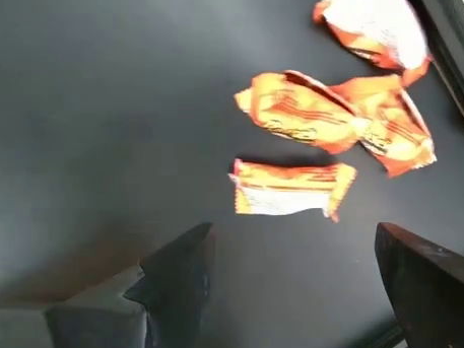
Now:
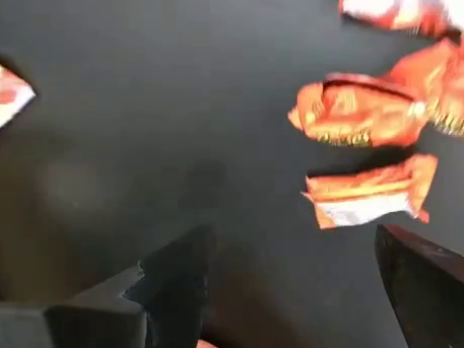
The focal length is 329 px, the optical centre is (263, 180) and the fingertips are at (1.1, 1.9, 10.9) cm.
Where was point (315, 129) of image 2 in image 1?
[266, 114]
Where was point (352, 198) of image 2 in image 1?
[280, 189]
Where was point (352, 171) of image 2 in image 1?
[280, 164]
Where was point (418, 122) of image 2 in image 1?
[354, 134]
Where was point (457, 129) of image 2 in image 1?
[378, 148]
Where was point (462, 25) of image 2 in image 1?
[407, 68]
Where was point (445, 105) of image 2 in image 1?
[374, 126]
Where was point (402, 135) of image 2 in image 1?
[339, 142]
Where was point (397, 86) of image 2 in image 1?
[345, 100]
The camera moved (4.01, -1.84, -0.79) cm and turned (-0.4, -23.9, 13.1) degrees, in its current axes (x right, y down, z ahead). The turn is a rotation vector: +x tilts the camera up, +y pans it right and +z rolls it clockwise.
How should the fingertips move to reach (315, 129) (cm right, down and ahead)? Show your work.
Match in image 1: (266, 114)
Lens distortion: small
Without the rotation = (266, 114) rotated by (0.4, 23.9, -13.1) degrees = (393, 90)
Shift in x = 393 − 315 = 78 px
Pixels from centre = 393 − 263 = 130 px
Depth = (focal length × move right − pixels from centre × move ahead) ÷ shift = (329 × 4.01 − 130 × (-0.79)) ÷ 78 = (1319.29 − (-102.7)) ÷ 78 = 1421.99 ÷ 78 = 18.2 cm
Right of the camera = (x − centre x) × depth ÷ focal length = (315 − 263) × 18.2 ÷ 329 = 2.9 cm
Down from the camera = (y − centre y) × depth ÷ focal length = (129 − 180) × 18.2 ÷ 329 = -2.8 cm
From the fingertips = (right, down, depth) − fingertips = (2.9, -2.8, 18.2) − (1.1, 1.9, 10.9) = (1.8, -4.7, 7.3) cm
If I closed now, would that point be between the fingertips? no
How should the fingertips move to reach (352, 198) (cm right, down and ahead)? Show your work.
Match in image 1: (280, 189)
Lens distortion: small
Without the rotation = (280, 189) rotated by (0.4, 23.9, -13.1) degrees = (430, 166)
Shift in x = 430 − 352 = 78 px
Pixels from centre = 430 − 263 = 167 px
Depth = (focal length × move right − pixels from centre × move ahead) ÷ shift = (329 × 4.01 − 167 × (-0.79)) ÷ 78 = (1319.29 − (-131.93)) ÷ 78 = 1451.22 ÷ 78 = 18.6 cm
Right of the camera = (x − centre x) × depth ÷ focal length = (352 − 263) × 18.6 ÷ 329 = 5.0 cm
Down from the camera = (y − centre y) × depth ÷ focal length = (198 − 180) × 18.6 ÷ 329 = 1.0 cm
From the fingertips = (right, down, depth) − fingertips = (5.0, 1.0, 18.6) − (1.1, 1.9, 10.9) = (3.9, -0.9, 7.7) cm
If I closed now, would that point be between the fingertips? no
